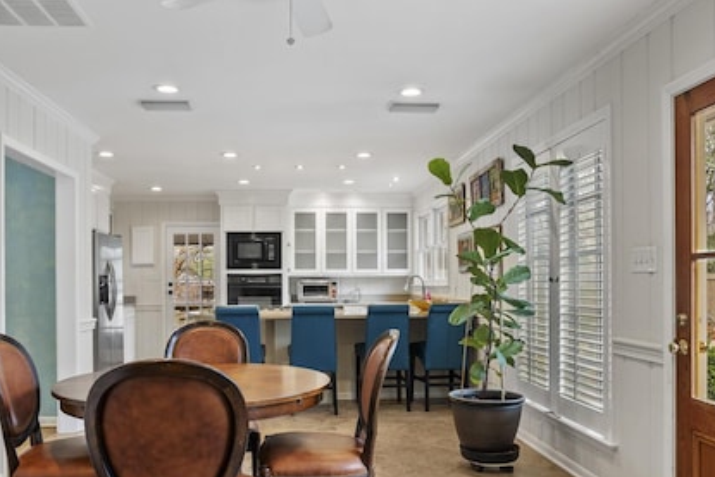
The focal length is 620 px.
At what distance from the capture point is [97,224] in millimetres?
7274

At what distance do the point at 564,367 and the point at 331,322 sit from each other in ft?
6.55

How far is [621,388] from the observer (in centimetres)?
325

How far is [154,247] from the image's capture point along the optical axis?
8.64 metres

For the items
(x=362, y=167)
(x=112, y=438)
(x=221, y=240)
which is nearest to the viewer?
(x=112, y=438)

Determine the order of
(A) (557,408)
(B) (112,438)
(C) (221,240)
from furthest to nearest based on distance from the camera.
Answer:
1. (C) (221,240)
2. (A) (557,408)
3. (B) (112,438)

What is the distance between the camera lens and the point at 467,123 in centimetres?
505

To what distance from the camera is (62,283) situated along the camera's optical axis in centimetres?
463

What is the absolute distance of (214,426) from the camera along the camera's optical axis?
1666 mm

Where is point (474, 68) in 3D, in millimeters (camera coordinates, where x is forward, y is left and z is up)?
(3769, -678, 991)

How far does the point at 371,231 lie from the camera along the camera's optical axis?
8.69 m

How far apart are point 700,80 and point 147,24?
247 centimetres

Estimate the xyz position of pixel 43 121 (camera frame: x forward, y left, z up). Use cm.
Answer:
(420, 215, 80)

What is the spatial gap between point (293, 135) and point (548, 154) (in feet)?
7.12

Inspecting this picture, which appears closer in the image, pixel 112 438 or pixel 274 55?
pixel 112 438

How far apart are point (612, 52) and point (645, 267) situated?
1.16 m

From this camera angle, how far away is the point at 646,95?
10.2 feet

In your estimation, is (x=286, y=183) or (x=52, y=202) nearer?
(x=52, y=202)

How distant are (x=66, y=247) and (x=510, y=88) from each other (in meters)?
3.40

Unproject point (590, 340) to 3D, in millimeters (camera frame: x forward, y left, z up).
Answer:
(3610, -1326, -587)

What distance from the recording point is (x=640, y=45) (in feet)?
10.4

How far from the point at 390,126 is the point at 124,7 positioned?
8.63 ft

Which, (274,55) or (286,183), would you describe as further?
(286,183)
